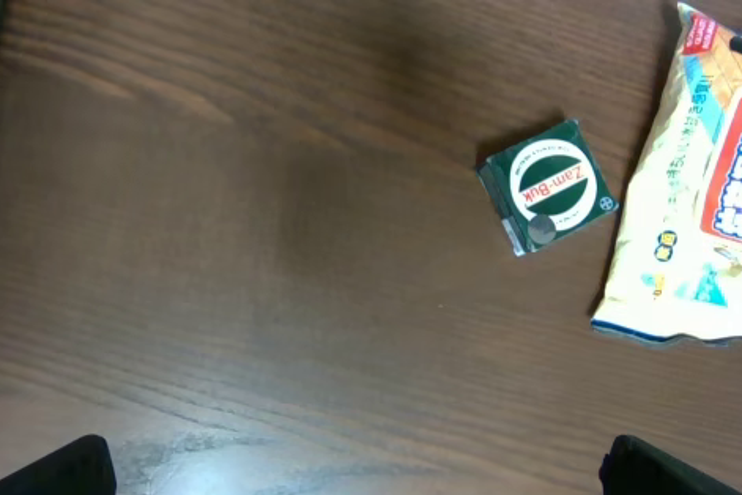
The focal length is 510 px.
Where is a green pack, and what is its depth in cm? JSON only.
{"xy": [544, 182], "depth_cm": 30.4}
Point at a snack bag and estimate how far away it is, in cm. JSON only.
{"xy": [736, 234], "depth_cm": 29.6}
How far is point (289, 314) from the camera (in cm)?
30.6
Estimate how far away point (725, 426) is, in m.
0.338
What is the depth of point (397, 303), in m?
0.315
